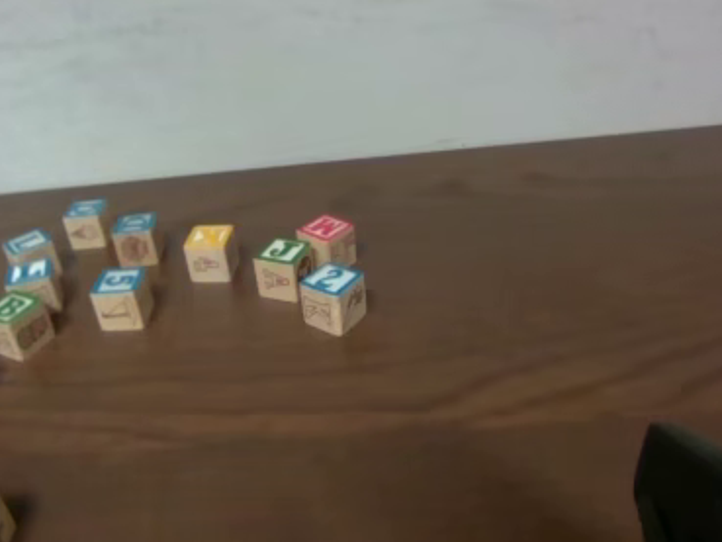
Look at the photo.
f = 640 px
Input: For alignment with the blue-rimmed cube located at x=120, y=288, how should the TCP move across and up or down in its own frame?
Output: 4.5 inches left and 4.4 inches down.
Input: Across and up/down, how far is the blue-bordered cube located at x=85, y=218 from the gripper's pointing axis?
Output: 6.8 inches left and 4.2 inches down.
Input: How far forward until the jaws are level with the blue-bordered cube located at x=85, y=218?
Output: 15.7 inches.
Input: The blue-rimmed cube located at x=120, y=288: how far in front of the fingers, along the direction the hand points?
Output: 11.3 inches.
